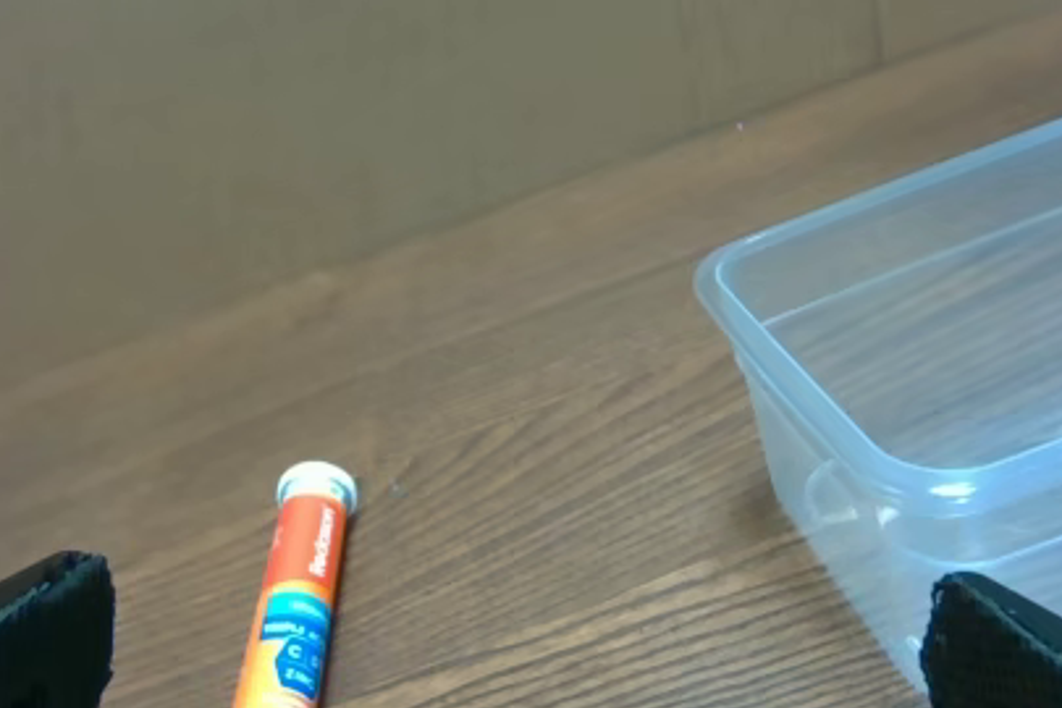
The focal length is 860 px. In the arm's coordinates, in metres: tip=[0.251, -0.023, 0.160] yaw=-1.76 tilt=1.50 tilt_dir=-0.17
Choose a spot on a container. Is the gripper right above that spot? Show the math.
Container: pixel (1042, 339)
Spot straight below the gripper: below the image
Offset right in the image ≈ 0.177 m
Offset up in the image ≈ 0.230 m
Image right, in the arm's axes = (cos(yaw), sin(yaw)) = (cos(-1.76), sin(-1.76)) = (-0.188, -0.982)
Image up, in the arm's axes = (-sin(yaw), cos(yaw)) = (0.982, -0.188)
Move = offset right × image right + offset up × image up = 0.177 × (-0.188, -0.982) + 0.230 × (0.982, -0.188) = (0.193, -0.217) m
Target = tip + move = (0.251, -0.023) + (0.193, -0.217) = (0.444, -0.240) m
Distance to move = √(0.193² + (-0.217)²) = 0.290 m
Lined up (within 0.02 m)? 0.290 ≥ 0.02, so no
